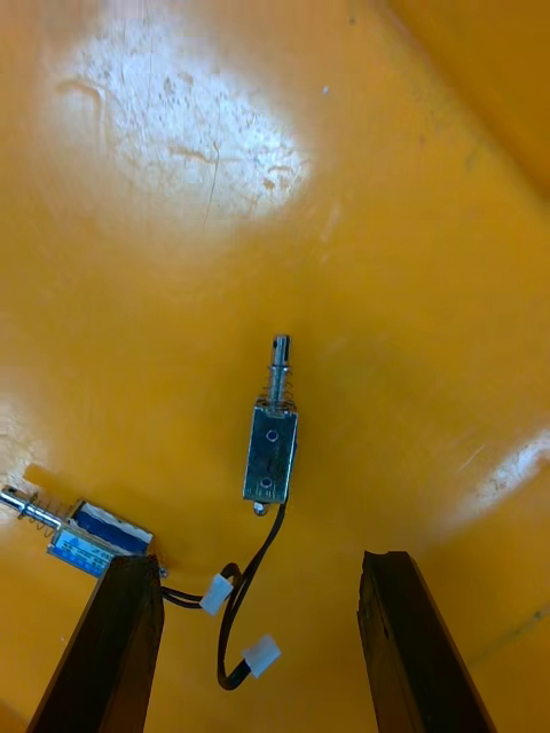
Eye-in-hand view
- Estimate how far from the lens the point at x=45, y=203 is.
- Approx. 13.7 centimeters
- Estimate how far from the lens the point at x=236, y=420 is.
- Approx. 15.2 centimeters
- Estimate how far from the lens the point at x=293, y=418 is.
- Approx. 13.7 centimeters
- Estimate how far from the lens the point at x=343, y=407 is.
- Approx. 15.2 centimeters
